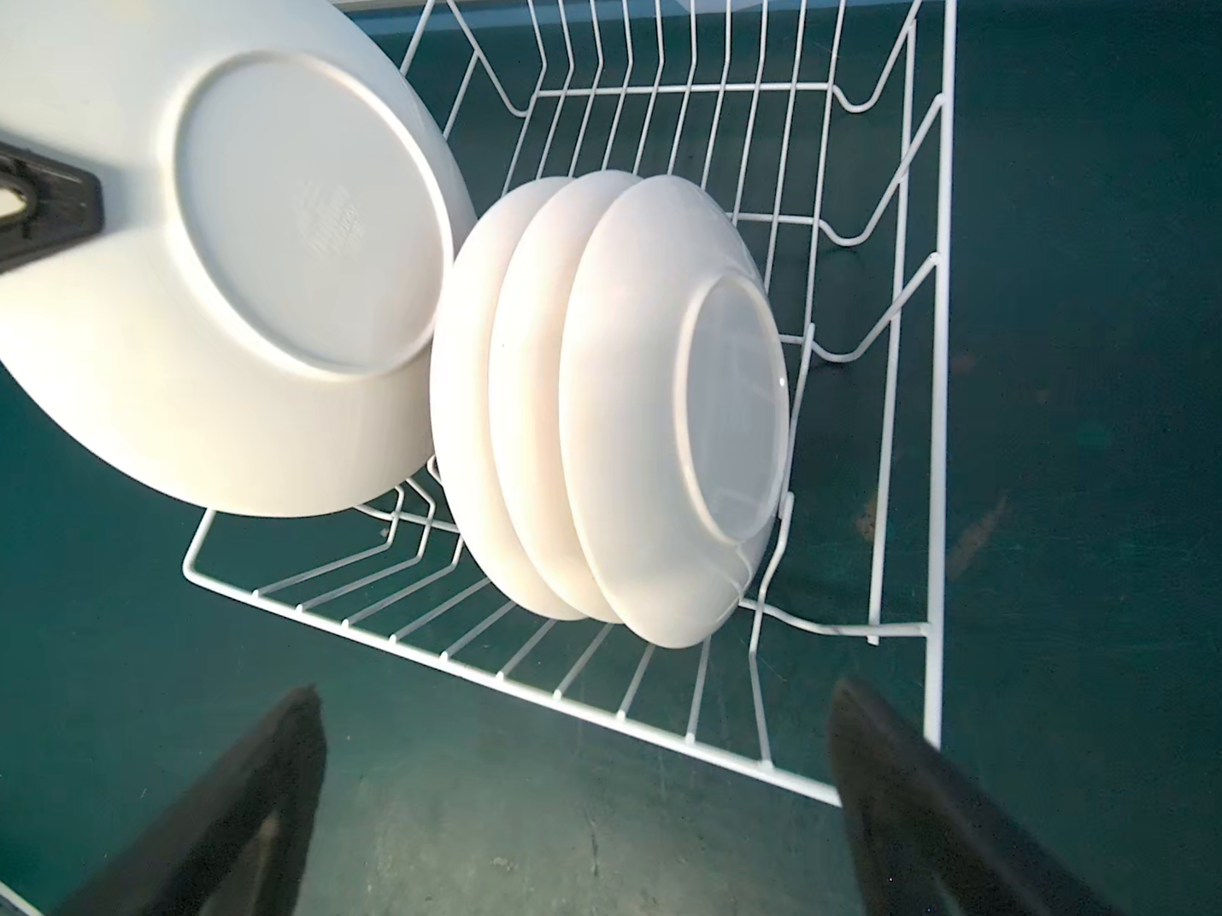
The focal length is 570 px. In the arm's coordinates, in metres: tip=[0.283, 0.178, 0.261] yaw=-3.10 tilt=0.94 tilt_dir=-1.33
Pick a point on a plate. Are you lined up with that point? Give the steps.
Plate: at (674, 413)
Spot straight below the gripper: (678, 683)
Offset right in the picture ≈ 0.020 m
Offset up in the picture ≈ 0.086 m
Picture right, in the arm's axes = (cos(yaw), sin(yaw)) = (cos(-3.10), sin(-3.10)) = (-0.999, -0.042)
Picture up, in the arm's axes = (-sin(yaw), cos(yaw)) = (0.042, -0.999)
Move = offset right × picture right + offset up × picture up = 0.020 × (-0.999, -0.042) + 0.086 × (0.042, -0.999) = (-0.016, -0.087) m
New position = tip + move = (0.283, 0.178) + (-0.016, -0.087) = (0.267, 0.091) m
Length of the move = √((-0.016)² + (-0.087)²) = 0.088 m
Lined up (within 0.02 m)? 0.088 ≥ 0.02, so no
